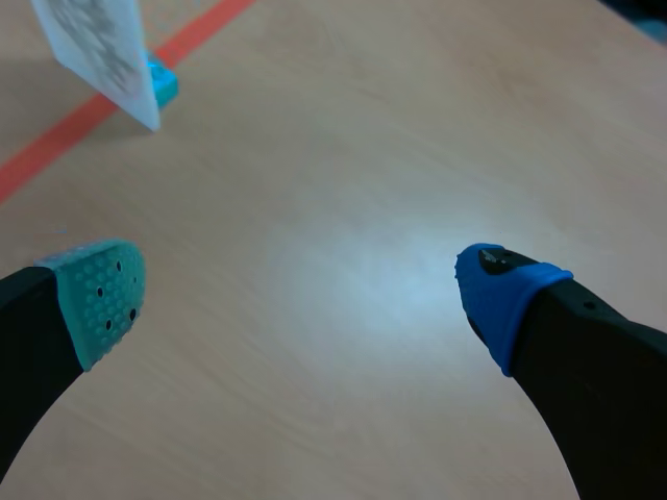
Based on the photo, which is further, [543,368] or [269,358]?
[269,358]

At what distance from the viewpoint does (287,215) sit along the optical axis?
0.289 metres

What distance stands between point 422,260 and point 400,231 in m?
0.027

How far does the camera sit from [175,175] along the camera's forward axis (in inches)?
11.04

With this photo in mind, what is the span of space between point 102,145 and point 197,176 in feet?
0.218

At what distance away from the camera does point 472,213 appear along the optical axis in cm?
32.4

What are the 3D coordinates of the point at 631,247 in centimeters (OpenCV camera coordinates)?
(25.2, 0.0, 34.9)

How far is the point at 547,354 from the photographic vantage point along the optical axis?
0.086 metres

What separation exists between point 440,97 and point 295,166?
149mm

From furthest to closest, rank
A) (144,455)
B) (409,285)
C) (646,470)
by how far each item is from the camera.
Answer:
(409,285) > (144,455) > (646,470)

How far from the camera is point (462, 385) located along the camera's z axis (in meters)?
0.278

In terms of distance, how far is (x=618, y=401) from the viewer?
68 millimetres

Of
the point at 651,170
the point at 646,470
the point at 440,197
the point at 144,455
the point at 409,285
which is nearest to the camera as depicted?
the point at 646,470

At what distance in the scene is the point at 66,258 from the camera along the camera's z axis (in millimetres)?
90

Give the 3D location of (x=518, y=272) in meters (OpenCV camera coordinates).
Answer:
(0.041, 0.006, 0.094)

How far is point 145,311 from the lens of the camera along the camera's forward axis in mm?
249

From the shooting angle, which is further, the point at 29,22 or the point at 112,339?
the point at 29,22

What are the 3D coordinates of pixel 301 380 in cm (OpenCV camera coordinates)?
(-2.4, 8.4, 25.6)

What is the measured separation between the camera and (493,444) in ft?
0.885

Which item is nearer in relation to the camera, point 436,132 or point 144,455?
point 144,455

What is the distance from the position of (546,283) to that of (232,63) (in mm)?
307

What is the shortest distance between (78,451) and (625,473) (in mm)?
255

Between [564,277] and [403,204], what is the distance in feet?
0.747
